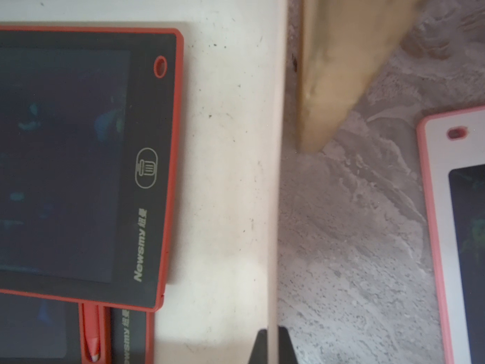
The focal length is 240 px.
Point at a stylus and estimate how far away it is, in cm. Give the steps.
Position in the image: (91, 310)
Edge pixels: (90, 304), (95, 362)
Size in the image = √((95 - 90)² + (362 - 304)²) = 58 px
Physical size ≈ 3.1 cm
Distance from the camera = focal length × physical size / size in the image = 240 × 3.1 / 58 = 12.8 cm
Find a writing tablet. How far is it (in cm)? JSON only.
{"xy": [56, 104], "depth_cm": 12.7}
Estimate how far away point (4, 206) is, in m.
0.130
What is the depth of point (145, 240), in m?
0.124
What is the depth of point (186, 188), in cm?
13.6
